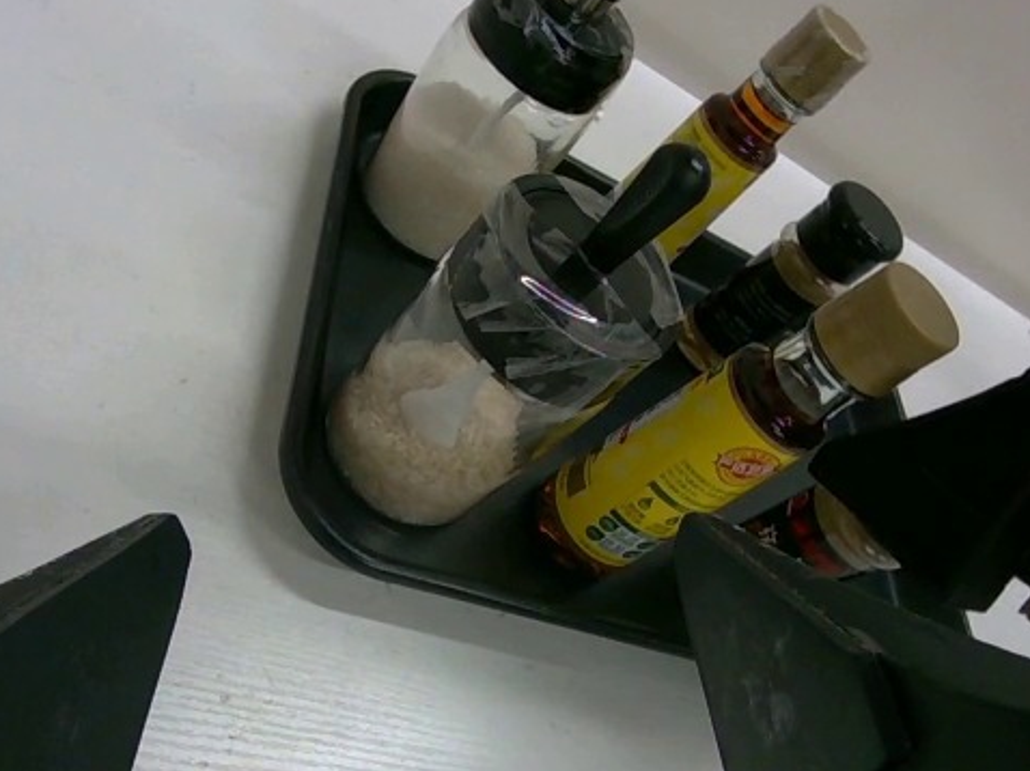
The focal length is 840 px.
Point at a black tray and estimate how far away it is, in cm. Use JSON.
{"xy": [481, 558], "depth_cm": 29.7}
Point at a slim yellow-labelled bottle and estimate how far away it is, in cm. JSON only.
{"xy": [740, 423], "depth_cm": 24.5}
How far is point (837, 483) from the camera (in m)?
0.276
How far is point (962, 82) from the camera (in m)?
0.575
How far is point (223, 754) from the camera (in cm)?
22.4
